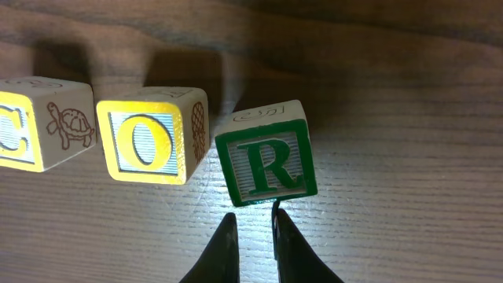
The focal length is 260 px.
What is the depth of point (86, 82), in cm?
11.4
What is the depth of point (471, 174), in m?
0.106
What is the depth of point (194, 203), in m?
0.128
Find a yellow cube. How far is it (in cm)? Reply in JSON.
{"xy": [154, 125], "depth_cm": 8.4}
